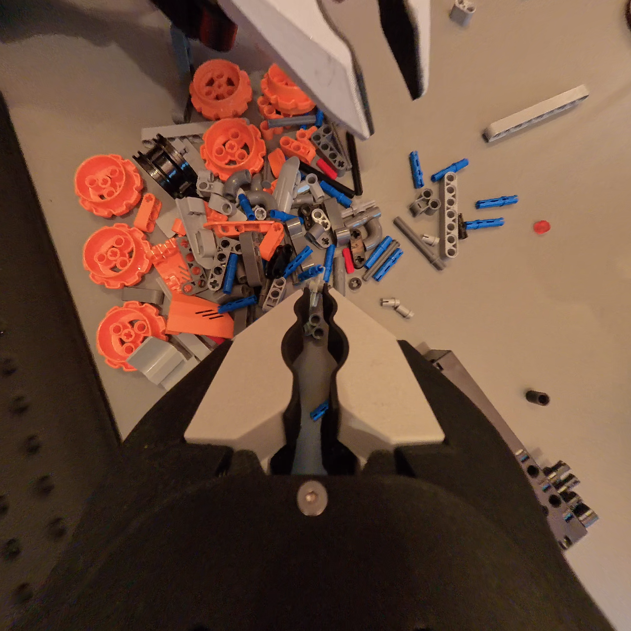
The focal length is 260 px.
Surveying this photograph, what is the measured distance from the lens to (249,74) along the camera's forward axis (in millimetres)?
183

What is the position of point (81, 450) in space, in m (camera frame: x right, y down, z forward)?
(-0.124, 0.071, 0.140)

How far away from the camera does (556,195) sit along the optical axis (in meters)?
0.171

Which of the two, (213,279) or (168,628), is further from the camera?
(213,279)

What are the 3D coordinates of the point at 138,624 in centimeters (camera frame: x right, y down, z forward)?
(-2.4, 4.2, 3.6)

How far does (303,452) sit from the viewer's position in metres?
0.154

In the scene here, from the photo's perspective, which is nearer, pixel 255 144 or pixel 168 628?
pixel 168 628

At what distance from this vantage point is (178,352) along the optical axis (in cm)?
15.2

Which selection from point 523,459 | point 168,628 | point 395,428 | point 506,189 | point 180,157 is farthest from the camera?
point 506,189

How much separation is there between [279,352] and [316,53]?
98 millimetres

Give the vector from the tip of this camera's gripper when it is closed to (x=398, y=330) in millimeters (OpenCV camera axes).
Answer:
(50, 24, 10)

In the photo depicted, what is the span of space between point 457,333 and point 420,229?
0.070m

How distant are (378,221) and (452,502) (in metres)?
0.148

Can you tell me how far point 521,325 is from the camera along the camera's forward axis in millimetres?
161

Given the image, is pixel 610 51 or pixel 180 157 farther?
pixel 610 51

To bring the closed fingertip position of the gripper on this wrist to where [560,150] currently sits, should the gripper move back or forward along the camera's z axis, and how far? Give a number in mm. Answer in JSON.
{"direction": "forward", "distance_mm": 22}

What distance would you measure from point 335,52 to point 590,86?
8.48 inches

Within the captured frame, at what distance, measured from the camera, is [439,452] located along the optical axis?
0.061 metres

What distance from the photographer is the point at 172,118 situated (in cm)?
18.0

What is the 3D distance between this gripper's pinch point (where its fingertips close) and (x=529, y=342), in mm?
133

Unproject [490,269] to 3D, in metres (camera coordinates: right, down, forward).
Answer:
(0.110, -0.029, 0.166)

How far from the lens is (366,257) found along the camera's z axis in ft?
0.547

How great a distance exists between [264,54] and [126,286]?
18.5cm

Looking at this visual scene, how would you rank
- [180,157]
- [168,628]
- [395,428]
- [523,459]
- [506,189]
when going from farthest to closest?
[506,189], [180,157], [523,459], [395,428], [168,628]

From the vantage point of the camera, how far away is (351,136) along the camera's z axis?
0.566 ft

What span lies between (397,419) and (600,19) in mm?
317

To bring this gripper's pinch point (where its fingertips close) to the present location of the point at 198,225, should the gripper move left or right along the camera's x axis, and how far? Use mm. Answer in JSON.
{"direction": "left", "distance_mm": 67}
